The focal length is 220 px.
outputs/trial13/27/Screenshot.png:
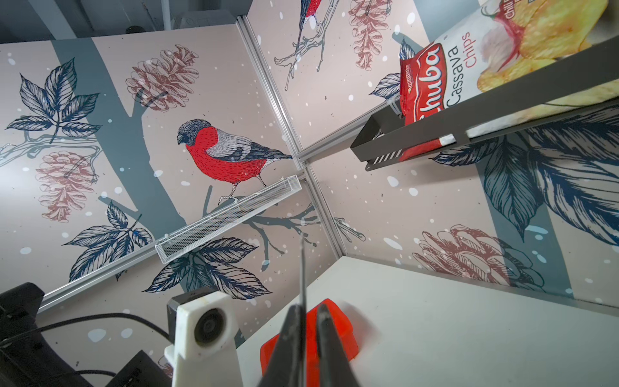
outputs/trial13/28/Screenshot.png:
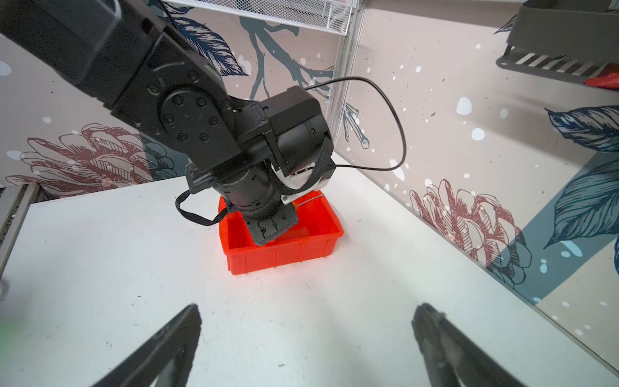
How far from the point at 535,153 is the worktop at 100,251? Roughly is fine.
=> I'd say 29 inches.
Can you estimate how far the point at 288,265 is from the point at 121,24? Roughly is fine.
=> 13 inches or so.
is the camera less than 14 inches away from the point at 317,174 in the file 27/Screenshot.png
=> No.
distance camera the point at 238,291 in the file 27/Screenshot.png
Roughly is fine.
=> That's 29 inches.
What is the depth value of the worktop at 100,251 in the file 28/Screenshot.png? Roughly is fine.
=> It's 14 inches away.
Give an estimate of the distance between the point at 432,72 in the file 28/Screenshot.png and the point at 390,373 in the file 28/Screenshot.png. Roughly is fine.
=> The distance is about 21 inches.
